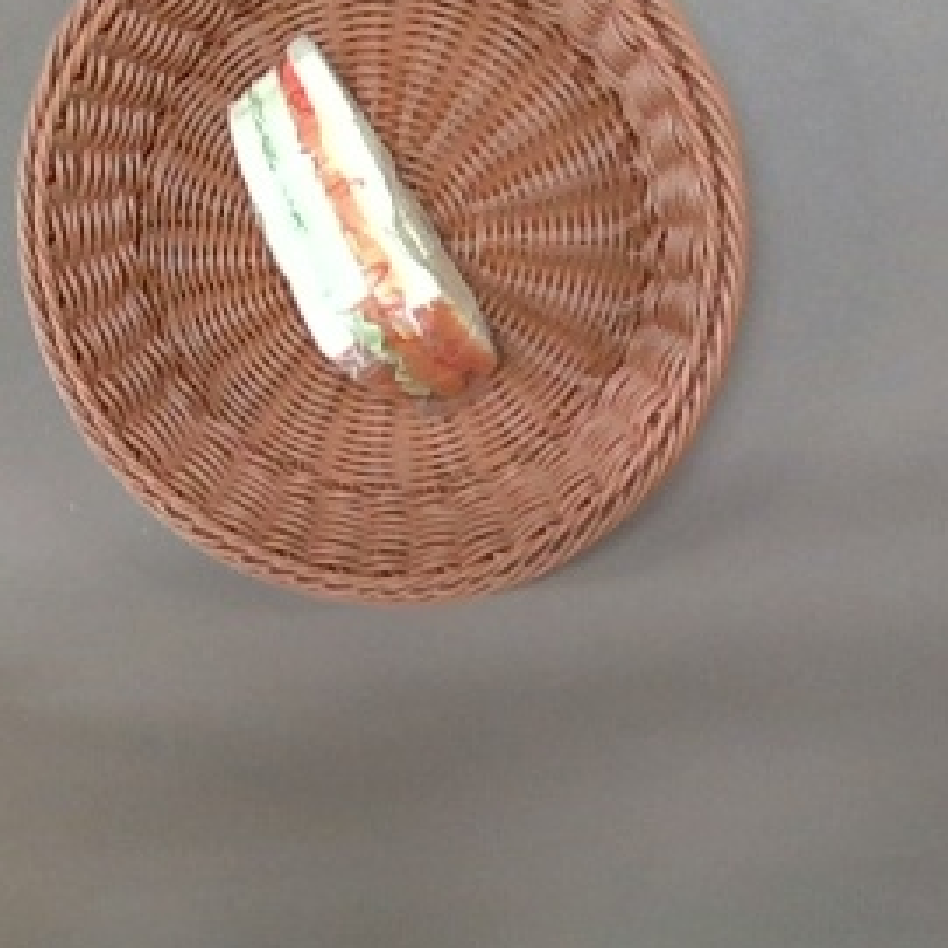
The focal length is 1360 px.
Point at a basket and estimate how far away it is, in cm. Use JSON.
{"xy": [540, 89], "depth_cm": 55.5}
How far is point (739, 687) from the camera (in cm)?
63.6
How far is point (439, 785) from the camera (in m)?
0.666
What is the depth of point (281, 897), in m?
0.693
